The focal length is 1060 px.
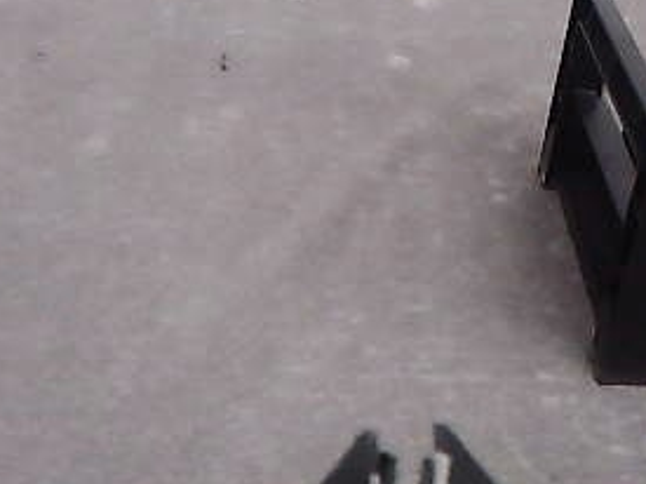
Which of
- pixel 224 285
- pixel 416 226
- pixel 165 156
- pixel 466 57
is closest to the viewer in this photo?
pixel 224 285

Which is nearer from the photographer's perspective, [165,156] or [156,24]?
[165,156]

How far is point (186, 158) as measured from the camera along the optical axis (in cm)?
40.1

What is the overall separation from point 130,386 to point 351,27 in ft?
0.872

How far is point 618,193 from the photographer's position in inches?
12.60

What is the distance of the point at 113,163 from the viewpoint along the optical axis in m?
0.395

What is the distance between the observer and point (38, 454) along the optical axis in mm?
278

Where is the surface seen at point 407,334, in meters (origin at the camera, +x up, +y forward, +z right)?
(-0.028, 0.324, 0.026)

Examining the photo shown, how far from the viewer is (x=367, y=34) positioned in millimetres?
506

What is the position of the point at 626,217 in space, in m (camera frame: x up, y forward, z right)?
(0.007, 0.304, 0.088)

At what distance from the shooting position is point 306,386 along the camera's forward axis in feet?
0.991

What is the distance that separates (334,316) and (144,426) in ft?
0.229

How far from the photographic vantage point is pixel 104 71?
0.455 meters

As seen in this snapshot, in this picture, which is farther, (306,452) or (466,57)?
(466,57)

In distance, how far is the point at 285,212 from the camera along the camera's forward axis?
375 millimetres

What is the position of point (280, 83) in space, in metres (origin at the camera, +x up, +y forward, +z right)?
(0.068, 0.456, -0.018)

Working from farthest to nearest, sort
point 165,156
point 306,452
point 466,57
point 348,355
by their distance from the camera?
point 466,57 → point 165,156 → point 348,355 → point 306,452

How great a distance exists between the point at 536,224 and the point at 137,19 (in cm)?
22.7

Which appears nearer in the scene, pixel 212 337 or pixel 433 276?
pixel 212 337

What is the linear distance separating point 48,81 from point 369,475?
36.4 cm

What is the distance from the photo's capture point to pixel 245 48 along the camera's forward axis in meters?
0.484

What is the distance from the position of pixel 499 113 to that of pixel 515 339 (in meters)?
0.149

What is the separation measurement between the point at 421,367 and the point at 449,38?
239 millimetres
